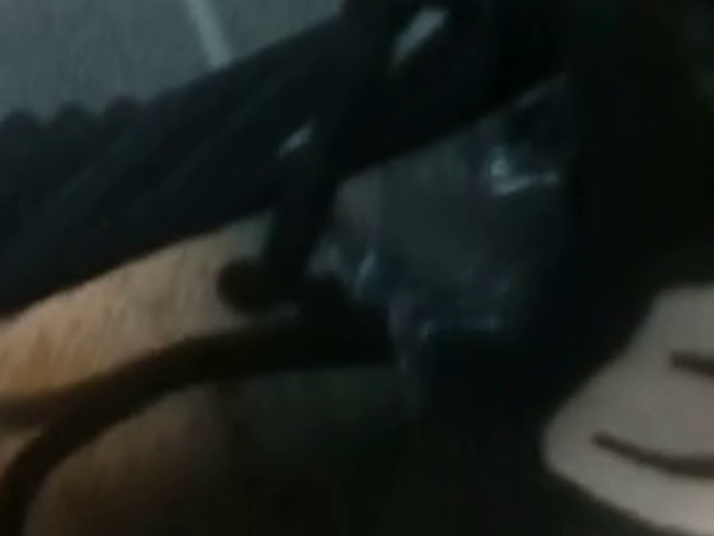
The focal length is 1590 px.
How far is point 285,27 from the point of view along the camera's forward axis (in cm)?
20.0

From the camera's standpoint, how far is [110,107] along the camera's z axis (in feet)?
0.640

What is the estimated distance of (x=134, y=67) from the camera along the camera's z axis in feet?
0.646

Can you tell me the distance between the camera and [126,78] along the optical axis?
197mm

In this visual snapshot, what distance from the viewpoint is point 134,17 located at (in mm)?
196
